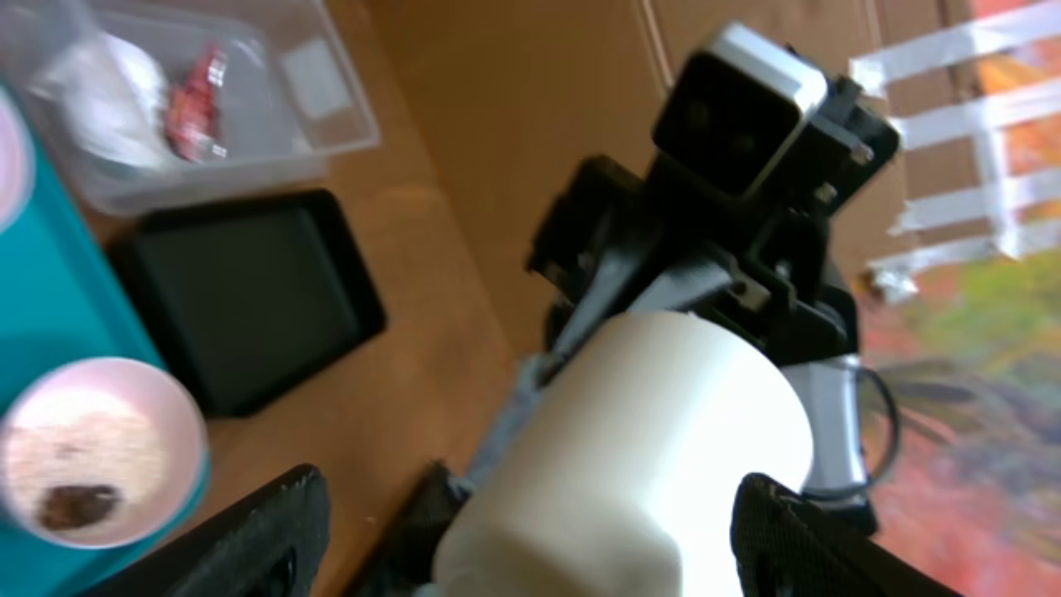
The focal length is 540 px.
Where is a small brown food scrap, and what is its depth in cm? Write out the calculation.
Pixel: (78, 504)
Endpoints: (78, 485), (80, 527)
Size in the image = √((80 - 78)² + (527 - 485)²) = 42 px
Physical size ≈ 2.6 cm
Depth = focal length · physical size / size in the image = 540 · 2.6 / 42 = 33.4 cm
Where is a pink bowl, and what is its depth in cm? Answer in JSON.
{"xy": [126, 380], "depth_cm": 37.8}
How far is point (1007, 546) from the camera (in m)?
1.014
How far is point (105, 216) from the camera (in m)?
0.430
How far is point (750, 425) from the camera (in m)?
0.129
